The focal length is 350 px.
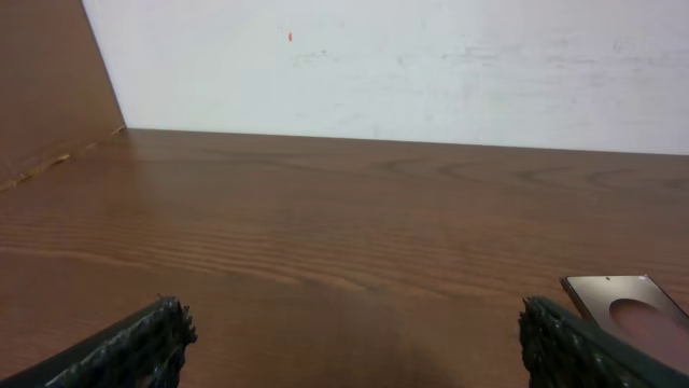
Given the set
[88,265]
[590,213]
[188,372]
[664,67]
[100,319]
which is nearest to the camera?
[188,372]

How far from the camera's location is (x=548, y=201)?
43.6 cm

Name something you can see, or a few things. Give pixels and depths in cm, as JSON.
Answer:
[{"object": "white wall", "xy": [389, 65], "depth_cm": 55.6}]

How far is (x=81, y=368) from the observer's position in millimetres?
62

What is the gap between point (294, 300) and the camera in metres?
0.310

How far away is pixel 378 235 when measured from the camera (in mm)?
386

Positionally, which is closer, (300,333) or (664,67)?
(300,333)

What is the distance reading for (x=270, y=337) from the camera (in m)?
0.277

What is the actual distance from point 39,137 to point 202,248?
38.2cm

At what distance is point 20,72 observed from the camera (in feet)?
1.631

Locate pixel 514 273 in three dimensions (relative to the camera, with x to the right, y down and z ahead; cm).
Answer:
(15.9, 7.5, 33.4)

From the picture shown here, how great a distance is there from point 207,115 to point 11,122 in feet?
0.886

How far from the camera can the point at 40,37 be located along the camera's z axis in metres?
0.520

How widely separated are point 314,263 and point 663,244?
14.38 inches

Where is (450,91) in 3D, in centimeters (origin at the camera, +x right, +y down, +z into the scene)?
(16.6, -16.6, 56.2)

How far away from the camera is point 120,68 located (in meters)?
0.627

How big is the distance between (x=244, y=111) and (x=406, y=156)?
30.3cm

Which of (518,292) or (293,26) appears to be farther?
(293,26)
